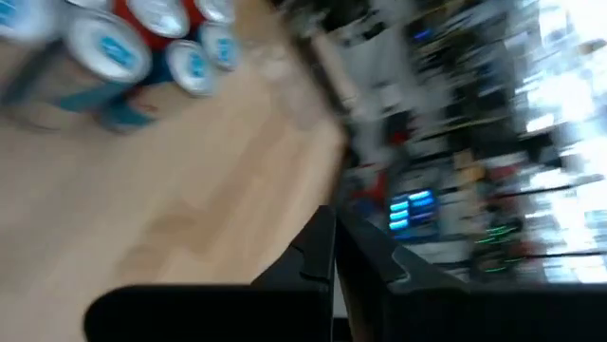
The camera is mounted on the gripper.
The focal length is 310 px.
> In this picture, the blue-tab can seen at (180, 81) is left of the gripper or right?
left
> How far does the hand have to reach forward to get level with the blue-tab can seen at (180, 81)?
0.176 m
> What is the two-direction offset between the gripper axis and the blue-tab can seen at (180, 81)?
left: 0.113 m and up: 0.036 m
